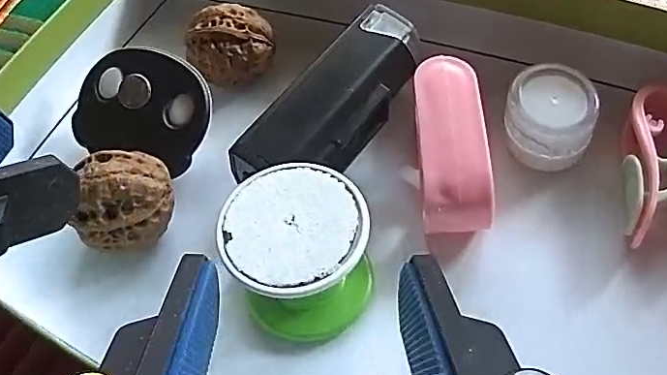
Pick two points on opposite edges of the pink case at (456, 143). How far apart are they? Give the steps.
Real span: about 1.8 cm
Edges: (418, 147), (487, 141)
Span in the image = sqrt((487 - 418)^2 + (147 - 141)^2) = 69 px
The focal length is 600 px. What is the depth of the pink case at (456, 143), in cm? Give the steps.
Depth = focal length * real span / span in the image = 600 * 1.8 / 69 = 15.7 cm
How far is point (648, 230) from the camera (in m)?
0.143
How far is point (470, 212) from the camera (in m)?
0.142
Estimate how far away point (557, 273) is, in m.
0.142
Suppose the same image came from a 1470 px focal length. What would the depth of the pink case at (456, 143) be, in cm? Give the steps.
Depth = focal length * real span / span in the image = 1470 * 1.8 / 69 = 38.3 cm
